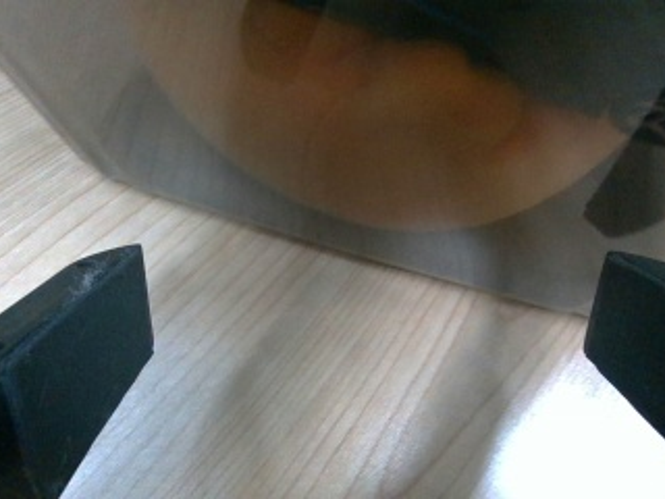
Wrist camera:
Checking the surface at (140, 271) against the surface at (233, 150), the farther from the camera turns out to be the surface at (233, 150).
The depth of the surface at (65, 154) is 6 in.
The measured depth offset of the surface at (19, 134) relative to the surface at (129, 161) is 1 in.
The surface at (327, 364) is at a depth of 5 in.
